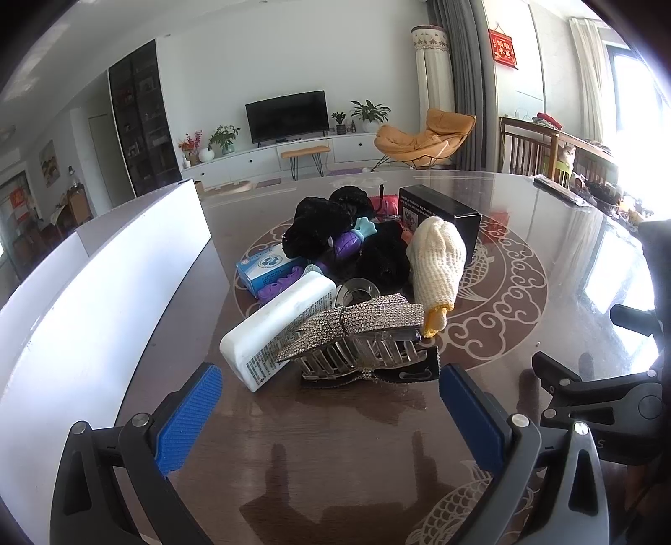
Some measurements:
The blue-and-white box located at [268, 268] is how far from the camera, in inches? ~9.0in
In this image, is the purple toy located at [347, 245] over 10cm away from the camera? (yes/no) Yes
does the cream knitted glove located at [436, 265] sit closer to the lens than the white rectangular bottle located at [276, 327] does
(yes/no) No
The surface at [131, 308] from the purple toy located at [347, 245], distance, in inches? ~8.1in
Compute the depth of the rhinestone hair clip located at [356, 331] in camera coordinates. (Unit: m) ~0.127m
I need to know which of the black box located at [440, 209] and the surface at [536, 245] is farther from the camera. The surface at [536, 245]
